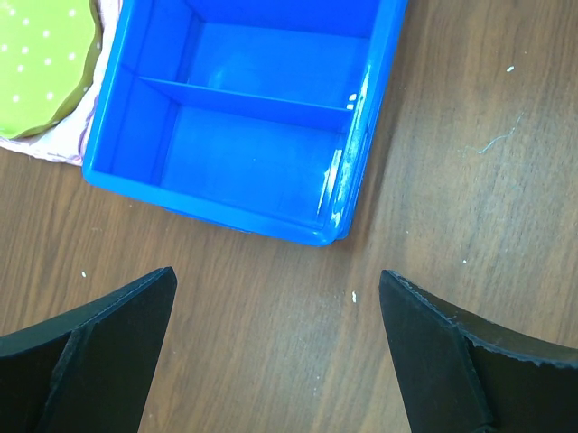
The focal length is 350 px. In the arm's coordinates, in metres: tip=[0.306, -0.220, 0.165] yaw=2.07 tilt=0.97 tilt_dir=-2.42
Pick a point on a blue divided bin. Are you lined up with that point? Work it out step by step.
Blue divided bin: at (237, 110)
Where the gripper would land, going straight down: (338, 264)
Offset right in the image ≈ -0.082 m
Offset up in the image ≈ 0.131 m
Image right, in the arm's axes = (cos(yaw), sin(yaw)) = (cos(2.07), sin(2.07)) = (-0.479, 0.878)
Image up, in the arm's axes = (-sin(yaw), cos(yaw)) = (-0.878, -0.479)
Move = offset right × image right + offset up × image up = -0.082 × (-0.479, 0.878) + 0.131 × (-0.878, -0.479) = (-0.076, -0.135) m
Goal = tip + move = (0.306, -0.220) + (-0.076, -0.135) = (0.230, -0.355) m
Length of the move = √((-0.076)² + (-0.135)²) = 0.155 m
Lined up (within 0.02 m)? 0.155 ≥ 0.02, so no
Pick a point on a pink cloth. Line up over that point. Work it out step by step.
Pink cloth: at (63, 143)
Where the gripper would land, going straight down: (338, 264)
Offset right in the image ≈ -0.246 m
Offset up in the image ≈ 0.109 m
Image right, in the arm's axes = (cos(yaw), sin(yaw)) = (cos(2.07), sin(2.07)) = (-0.479, 0.878)
Image up, in the arm's axes = (-sin(yaw), cos(yaw)) = (-0.878, -0.479)
Move = offset right × image right + offset up × image up = -0.246 × (-0.479, 0.878) + 0.109 × (-0.878, -0.479) = (0.022, -0.268) m
Goal = tip + move = (0.306, -0.220) + (0.022, -0.268) = (0.328, -0.488) m
Length of the move = √(0.022² + (-0.268)²) = 0.269 m
Lined up before the move (within 0.02 m)? 0.269 ≥ 0.02, so no
